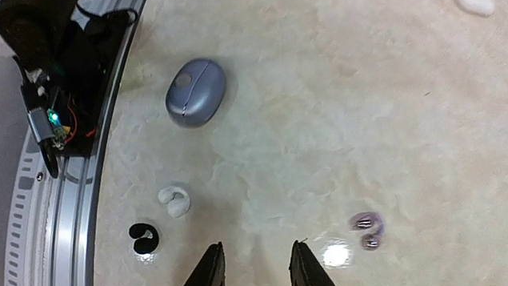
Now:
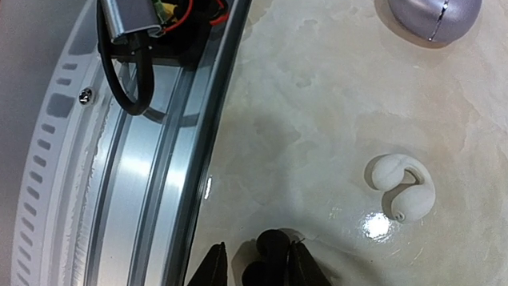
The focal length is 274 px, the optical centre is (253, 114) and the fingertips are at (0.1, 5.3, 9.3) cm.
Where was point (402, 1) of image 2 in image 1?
[169, 110]
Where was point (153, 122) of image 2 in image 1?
[74, 183]
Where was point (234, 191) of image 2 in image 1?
[108, 212]
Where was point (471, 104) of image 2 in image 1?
[218, 153]
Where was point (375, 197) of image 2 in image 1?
[164, 207]
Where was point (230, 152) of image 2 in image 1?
[105, 195]
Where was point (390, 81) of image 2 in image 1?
[171, 151]
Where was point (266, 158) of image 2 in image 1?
[120, 195]
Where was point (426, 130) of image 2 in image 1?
[189, 172]
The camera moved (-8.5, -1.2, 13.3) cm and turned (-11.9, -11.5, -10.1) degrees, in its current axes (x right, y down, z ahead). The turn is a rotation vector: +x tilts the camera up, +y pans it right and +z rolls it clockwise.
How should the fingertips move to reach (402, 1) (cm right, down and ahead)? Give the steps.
Match in image 1: (169, 110)
Lens distortion: too large to triangulate
Depth by eye: about 9.9 cm
Right of the camera: about 6.4 cm
Down from the camera: about -4.9 cm
Offset = (right, down, depth) - fingertips = (6.4, -4.9, 9.9) - (0.1, 5.3, 9.3) = (6.3, -10.2, 0.6) cm
Would closing now pinch that exact spot? no
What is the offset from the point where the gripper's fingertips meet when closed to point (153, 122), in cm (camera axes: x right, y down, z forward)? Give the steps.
Match in image 1: (74, 183)
Lens distortion: too large to triangulate
Depth by eye: about 12.8 cm
Right of the camera: about -4.9 cm
Down from the camera: about 0.4 cm
Offset = (right, down, depth) - fingertips = (-4.9, 0.4, 12.8) - (0.1, 5.3, 9.3) = (-5.0, -4.9, 3.5) cm
Would closing now pinch that exact spot? no
